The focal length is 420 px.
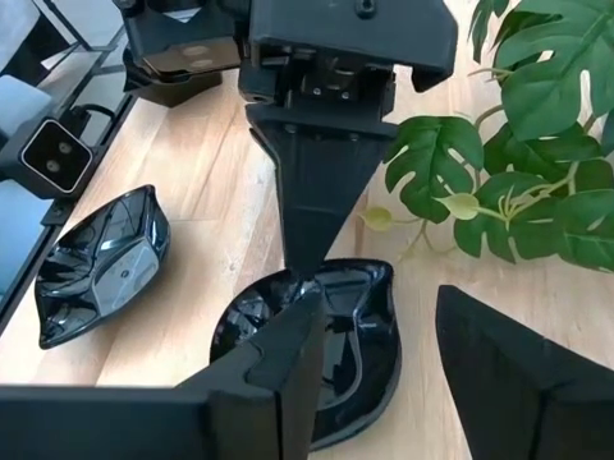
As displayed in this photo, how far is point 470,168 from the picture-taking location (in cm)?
17.4

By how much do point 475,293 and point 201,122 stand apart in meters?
0.252

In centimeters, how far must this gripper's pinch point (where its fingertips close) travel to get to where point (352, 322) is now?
6.5

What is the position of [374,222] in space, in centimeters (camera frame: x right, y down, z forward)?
(3.9, -0.4, 23.5)

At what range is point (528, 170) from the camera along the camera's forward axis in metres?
0.165

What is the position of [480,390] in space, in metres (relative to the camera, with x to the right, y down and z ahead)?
(0.033, 0.031, 0.077)

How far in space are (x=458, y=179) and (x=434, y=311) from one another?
0.220ft

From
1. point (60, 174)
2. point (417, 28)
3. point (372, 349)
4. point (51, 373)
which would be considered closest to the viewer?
point (417, 28)

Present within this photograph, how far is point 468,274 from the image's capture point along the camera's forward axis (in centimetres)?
20.5

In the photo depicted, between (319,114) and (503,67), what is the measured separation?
6.9 centimetres

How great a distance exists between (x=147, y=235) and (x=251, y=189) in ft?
0.237

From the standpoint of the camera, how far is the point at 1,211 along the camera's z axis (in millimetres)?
680

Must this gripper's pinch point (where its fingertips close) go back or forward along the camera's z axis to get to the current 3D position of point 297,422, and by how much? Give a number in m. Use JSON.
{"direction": "back", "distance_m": 0.036}

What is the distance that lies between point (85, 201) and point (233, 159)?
4.93 inches

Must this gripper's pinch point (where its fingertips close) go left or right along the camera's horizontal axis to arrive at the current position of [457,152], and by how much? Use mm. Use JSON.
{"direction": "right", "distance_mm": 46}

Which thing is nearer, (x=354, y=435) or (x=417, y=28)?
(x=417, y=28)

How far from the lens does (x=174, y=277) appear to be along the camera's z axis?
26.3cm

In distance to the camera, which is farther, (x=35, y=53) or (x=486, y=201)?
(x=35, y=53)

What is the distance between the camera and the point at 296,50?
0.392ft

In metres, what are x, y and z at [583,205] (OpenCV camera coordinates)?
(0.095, -0.009, 0.135)

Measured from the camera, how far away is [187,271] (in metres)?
0.263

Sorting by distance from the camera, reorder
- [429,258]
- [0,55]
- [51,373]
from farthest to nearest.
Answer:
[0,55] > [51,373] > [429,258]

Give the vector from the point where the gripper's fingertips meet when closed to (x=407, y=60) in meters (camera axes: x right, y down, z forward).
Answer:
(0.011, -0.068, 0.010)

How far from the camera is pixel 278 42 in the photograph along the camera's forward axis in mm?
116

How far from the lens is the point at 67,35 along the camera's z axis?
8.011 ft

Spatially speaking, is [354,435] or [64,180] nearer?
[354,435]

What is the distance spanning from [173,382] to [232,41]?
0.564 feet
